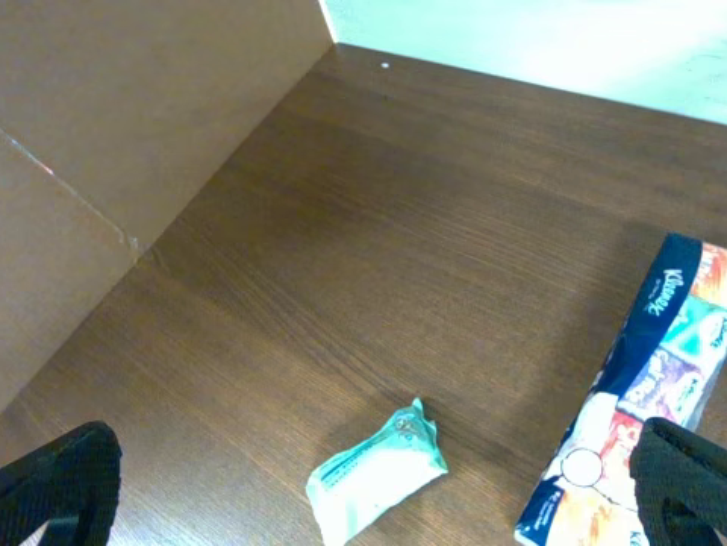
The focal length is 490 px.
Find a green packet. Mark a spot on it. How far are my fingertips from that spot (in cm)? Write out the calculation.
Where the fingertips would meet: at (389, 448), depth ≈ 9.5 cm
Green packet: at (371, 475), depth ≈ 37.2 cm
Forward = object depth - fingertip depth = 37.2 - 9.5 = 27.7 cm
Right of the fingertips ≈ -1.7 cm
Down from the fingertips ≈ 11.8 cm
Distance = √(forward² + right² + down²) = √(27.7² + (-1.7)² + 11.8²) = 30.2 cm
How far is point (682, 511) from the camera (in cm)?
7.3
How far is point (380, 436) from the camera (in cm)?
38.7
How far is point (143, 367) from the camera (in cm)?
52.5
